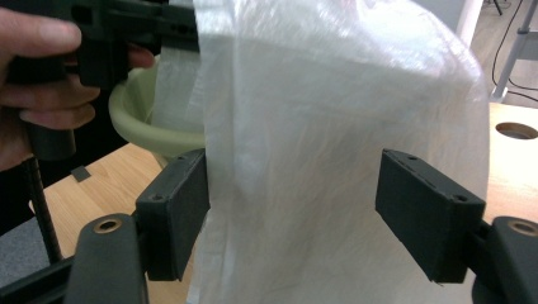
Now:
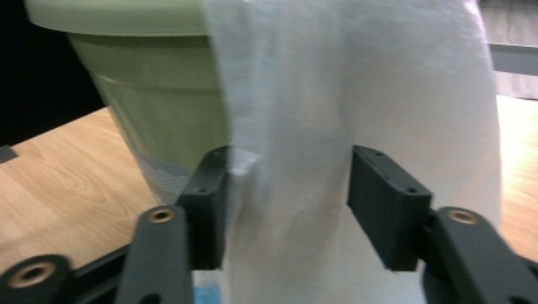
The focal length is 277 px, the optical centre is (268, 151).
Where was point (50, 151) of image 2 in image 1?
[114, 171]
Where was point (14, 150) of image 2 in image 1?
[87, 169]
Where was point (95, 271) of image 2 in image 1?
on the gripper
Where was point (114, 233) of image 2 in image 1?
hidden
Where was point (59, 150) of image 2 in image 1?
[121, 170]
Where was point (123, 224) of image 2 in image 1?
hidden
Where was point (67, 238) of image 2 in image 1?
hidden
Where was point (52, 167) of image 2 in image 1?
[116, 187]
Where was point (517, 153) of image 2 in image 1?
out of view
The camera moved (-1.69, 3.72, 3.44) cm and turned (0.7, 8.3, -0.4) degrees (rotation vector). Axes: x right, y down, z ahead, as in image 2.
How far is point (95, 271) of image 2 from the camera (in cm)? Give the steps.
Same point in image 1: it moves with the camera, so can't triangulate
Depth by eye ≈ 5.7 cm
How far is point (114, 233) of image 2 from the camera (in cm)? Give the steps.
Same point in image 1: hidden, so can't triangulate
Depth by eye ≈ 25.8 cm
